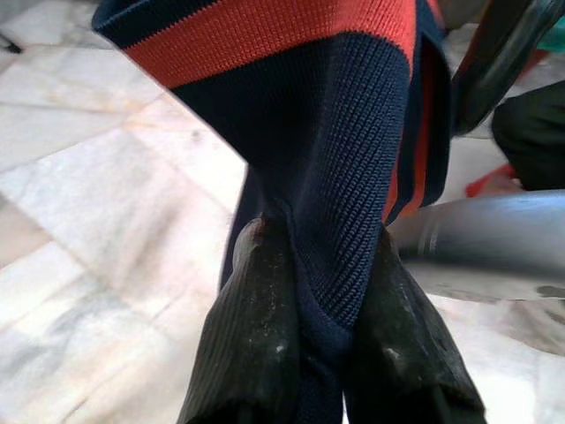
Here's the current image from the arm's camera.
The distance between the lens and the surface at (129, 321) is 73.8 centimetres.
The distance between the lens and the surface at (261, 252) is 6.9 centimetres.
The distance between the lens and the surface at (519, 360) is 94.8 centimetres.
